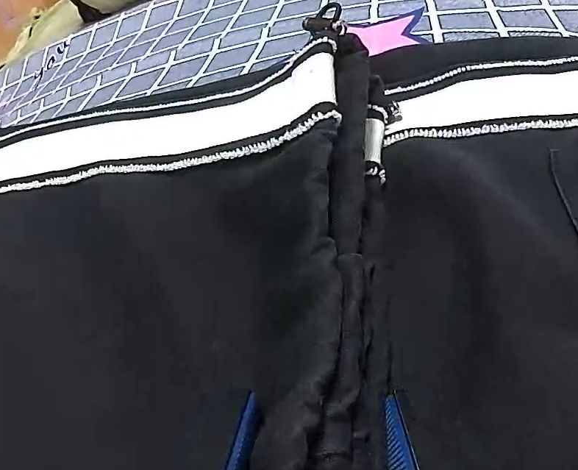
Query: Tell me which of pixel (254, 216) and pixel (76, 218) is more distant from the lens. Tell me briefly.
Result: Measured from the camera, the farther of pixel (254, 216) and pixel (76, 218) is pixel (76, 218).
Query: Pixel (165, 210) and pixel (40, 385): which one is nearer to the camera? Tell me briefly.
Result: The nearer to the camera, of pixel (165, 210) and pixel (40, 385), is pixel (40, 385).
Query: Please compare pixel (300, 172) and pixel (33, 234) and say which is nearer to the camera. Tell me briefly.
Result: For pixel (300, 172) versus pixel (33, 234), closer to the camera is pixel (300, 172).
